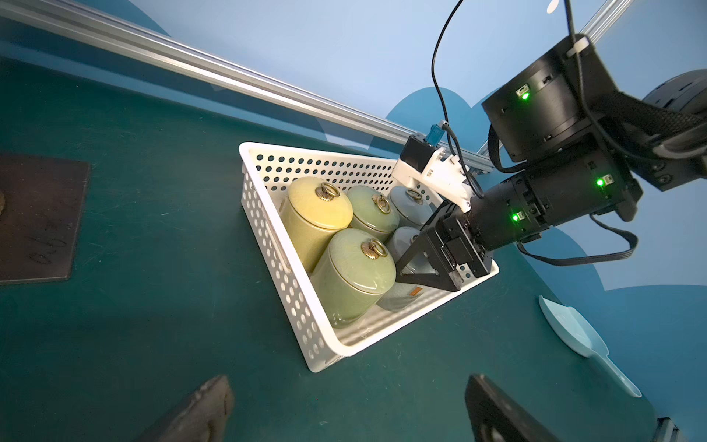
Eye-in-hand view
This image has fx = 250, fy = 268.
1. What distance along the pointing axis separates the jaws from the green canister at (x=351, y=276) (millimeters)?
130 mm
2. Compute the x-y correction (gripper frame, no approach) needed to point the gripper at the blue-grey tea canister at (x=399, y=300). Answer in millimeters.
Right: 65 mm; down: 120 mm
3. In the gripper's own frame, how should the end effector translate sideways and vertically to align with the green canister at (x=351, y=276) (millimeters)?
Right: 3 mm; down: 47 mm
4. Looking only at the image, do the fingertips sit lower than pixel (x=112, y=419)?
No
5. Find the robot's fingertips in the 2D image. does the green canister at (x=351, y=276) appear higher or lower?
Higher
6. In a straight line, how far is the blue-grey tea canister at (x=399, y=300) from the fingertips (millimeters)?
230 mm
